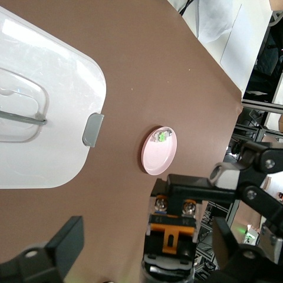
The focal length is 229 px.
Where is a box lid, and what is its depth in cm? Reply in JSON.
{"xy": [59, 147], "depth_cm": 38.7}
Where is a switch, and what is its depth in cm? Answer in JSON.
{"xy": [172, 236], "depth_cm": 20.1}
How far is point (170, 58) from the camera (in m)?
0.758
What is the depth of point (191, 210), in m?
0.204
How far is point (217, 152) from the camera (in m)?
1.270
